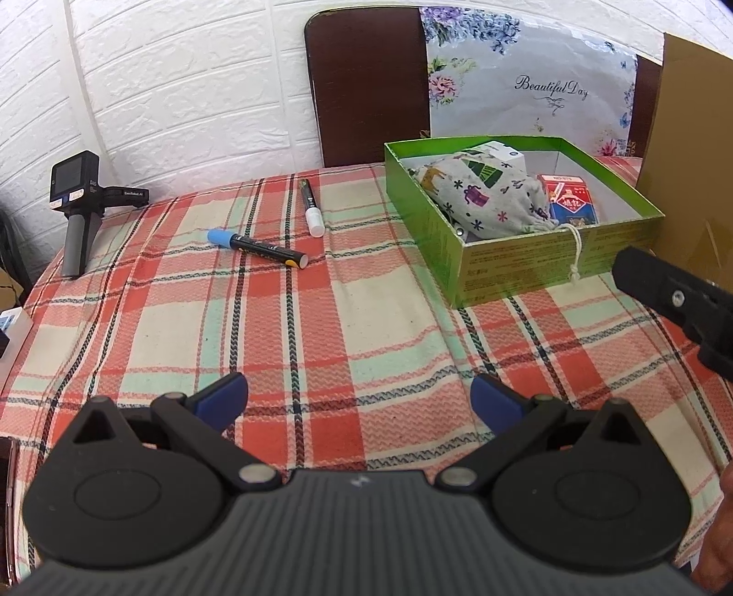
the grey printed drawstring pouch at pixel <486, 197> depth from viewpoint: 272 millimetres.
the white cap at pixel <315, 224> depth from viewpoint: 353 millimetres.
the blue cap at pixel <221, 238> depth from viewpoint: 357 millimetres.
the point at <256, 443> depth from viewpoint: 204 millimetres.
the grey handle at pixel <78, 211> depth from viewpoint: 354 millimetres.
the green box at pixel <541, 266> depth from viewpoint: 258 millimetres.
